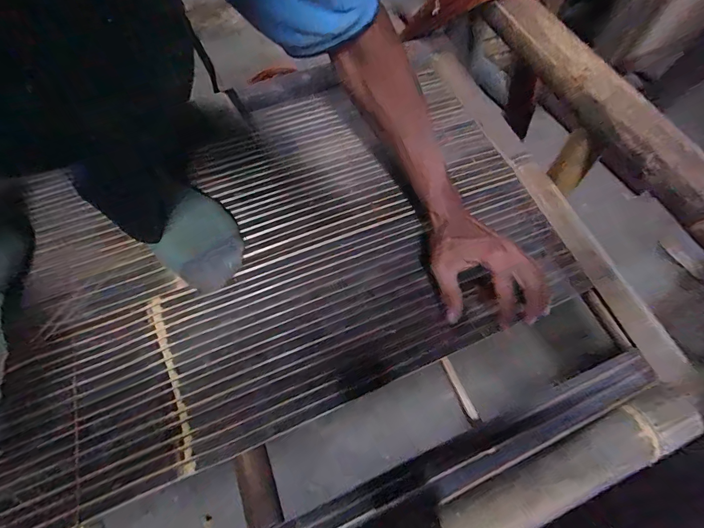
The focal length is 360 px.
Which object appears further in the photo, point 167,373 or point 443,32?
point 443,32

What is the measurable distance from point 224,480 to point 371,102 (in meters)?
0.66

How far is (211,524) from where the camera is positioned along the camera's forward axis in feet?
1.94

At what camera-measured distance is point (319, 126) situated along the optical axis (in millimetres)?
556

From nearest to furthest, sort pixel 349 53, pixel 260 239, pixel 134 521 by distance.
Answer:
pixel 349 53 → pixel 260 239 → pixel 134 521

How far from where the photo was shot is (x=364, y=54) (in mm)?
366

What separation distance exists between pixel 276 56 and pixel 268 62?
1.5cm

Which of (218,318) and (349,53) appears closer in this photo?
(349,53)

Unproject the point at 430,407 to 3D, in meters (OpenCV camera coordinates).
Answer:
(0.143, 0.261, 0.645)

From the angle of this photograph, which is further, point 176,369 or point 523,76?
point 523,76

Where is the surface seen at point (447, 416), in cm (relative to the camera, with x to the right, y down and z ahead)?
(16.8, 26.8, 62.3)

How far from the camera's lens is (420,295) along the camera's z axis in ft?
1.39

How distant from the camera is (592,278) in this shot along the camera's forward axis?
1.477 ft

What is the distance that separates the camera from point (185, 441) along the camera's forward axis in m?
0.36

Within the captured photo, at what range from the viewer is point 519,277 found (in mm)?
389

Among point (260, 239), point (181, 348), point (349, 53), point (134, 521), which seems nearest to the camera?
point (349, 53)

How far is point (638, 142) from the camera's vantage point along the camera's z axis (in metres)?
0.39

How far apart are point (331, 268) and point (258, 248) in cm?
10.3

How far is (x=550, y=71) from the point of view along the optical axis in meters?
0.47

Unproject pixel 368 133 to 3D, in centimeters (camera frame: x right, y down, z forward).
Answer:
(2.4, -19.5, 53.1)

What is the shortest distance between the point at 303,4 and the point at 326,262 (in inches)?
11.00

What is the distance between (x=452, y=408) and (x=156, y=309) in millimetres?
495

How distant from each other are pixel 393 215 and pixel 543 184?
0.732 ft
